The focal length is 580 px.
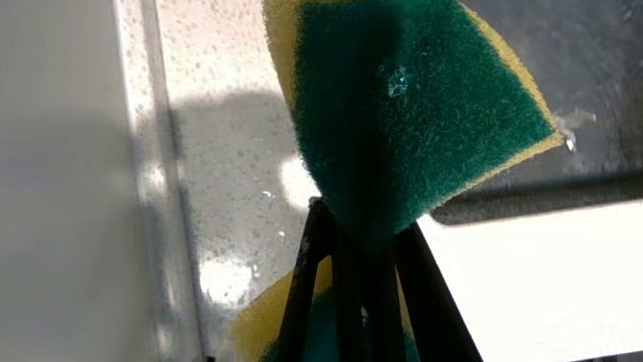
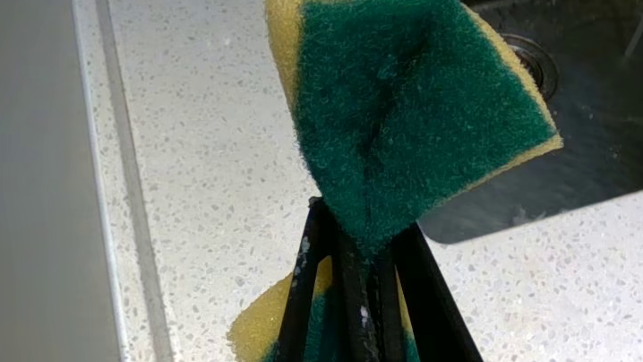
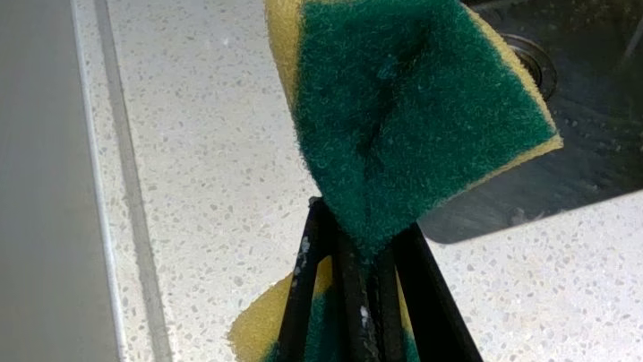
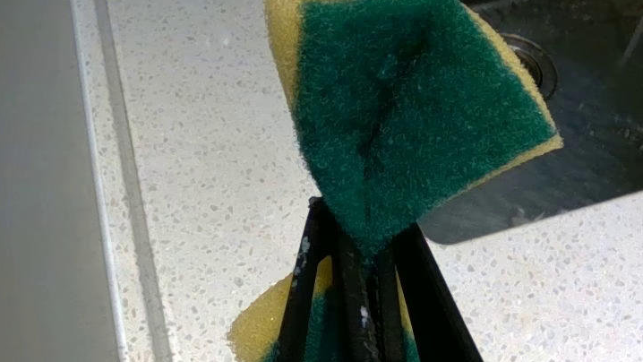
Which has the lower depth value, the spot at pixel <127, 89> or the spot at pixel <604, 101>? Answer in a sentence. From the camera's viewpoint, the closer of the spot at pixel <127, 89> and the spot at pixel <604, 101> is the spot at pixel <127, 89>.
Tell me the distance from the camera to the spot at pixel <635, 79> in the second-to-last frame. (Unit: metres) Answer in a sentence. The spot at pixel <635, 79> in the second-to-last frame is at a depth of 0.720 metres.
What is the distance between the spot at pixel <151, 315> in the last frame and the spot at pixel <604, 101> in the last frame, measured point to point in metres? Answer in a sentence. As the crow flies, the spot at pixel <151, 315> in the last frame to the spot at pixel <604, 101> in the last frame is 0.605 metres.
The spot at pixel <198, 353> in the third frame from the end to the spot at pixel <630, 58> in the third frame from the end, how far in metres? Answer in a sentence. The distance from the spot at pixel <198, 353> in the third frame from the end to the spot at pixel <630, 58> in the third frame from the end is 0.661 metres.
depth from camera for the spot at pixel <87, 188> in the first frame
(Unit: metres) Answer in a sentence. The depth of the spot at pixel <87, 188> in the first frame is 0.253 metres.
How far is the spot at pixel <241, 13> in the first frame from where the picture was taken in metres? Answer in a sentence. The distance from the camera to the spot at pixel <241, 13> in the first frame comes out to 0.392 metres.
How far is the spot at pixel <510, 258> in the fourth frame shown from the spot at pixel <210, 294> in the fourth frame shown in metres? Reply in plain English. Straight-line distance, the spot at pixel <510, 258> in the fourth frame shown to the spot at pixel <210, 294> in the fourth frame shown: 0.176 metres.
